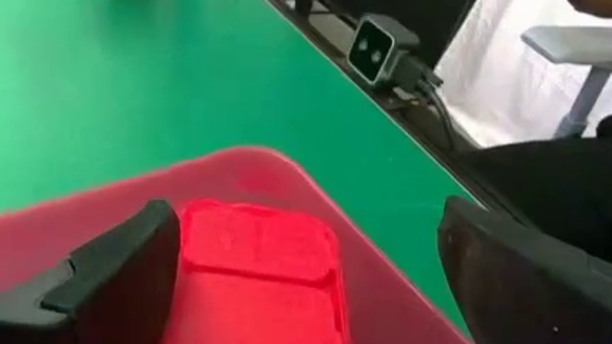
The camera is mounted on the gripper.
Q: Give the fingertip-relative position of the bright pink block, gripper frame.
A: left 1.1 centimetres, down 0.9 centimetres and back 1.5 centimetres
